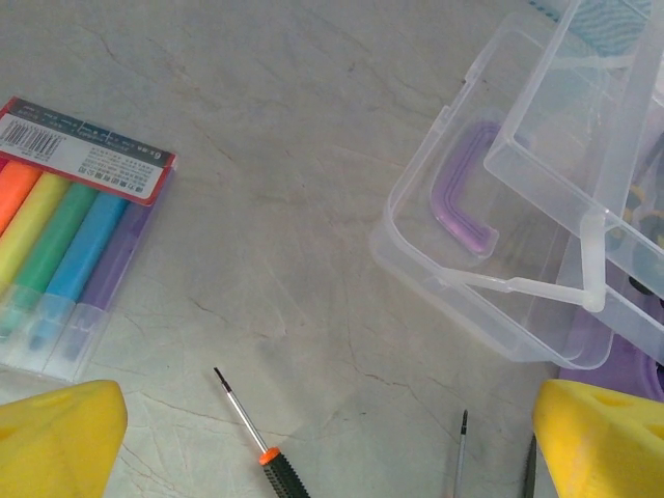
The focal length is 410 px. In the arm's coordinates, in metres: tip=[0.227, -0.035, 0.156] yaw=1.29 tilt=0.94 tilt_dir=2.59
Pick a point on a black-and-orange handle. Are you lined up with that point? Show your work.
Black-and-orange handle: pixel (273, 457)
Going straight down, the gripper lands at: (237, 424)
Gap right in the image: about 0.018 m
Gap up in the image: about -0.016 m
Image right, in the arm's axes = (cos(yaw), sin(yaw)) = (cos(1.29), sin(1.29)) = (0.277, 0.961)
Image up, in the arm's axes = (-sin(yaw), cos(yaw)) = (-0.961, 0.277)
Move = gap right * image right + gap up * image up = 0.018 * (0.277, 0.961) + (-0.016) * (-0.961, 0.277) = (0.020, 0.013) m
Goal = tip + move = (0.227, -0.035) + (0.020, 0.013) = (0.247, -0.022) m
Length of the move = sqrt(0.020^2 + 0.013^2) = 0.024 m
Lined up (within 0.02 m)? 0.024 >= 0.02, so no
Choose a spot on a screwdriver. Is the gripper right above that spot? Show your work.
Screwdriver: pixel (286, 476)
Going straight down, the gripper lands at: (237, 424)
Gap right in the image: about 0.025 m
Gap up in the image: about -0.024 m
Image right, in the arm's axes = (cos(yaw), sin(yaw)) = (cos(1.29), sin(1.29)) = (0.277, 0.961)
Image up, in the arm's axes = (-sin(yaw), cos(yaw)) = (-0.961, 0.277)
Move = gap right * image right + gap up * image up = 0.025 * (0.277, 0.961) + (-0.024) * (-0.961, 0.277) = (0.030, 0.017) m
Goal = tip + move = (0.227, -0.035) + (0.030, 0.017) = (0.257, -0.018) m
Length of the move = sqrt(0.030^2 + 0.017^2) = 0.034 m
Lined up (within 0.02 m)? 0.034 >= 0.02, so no
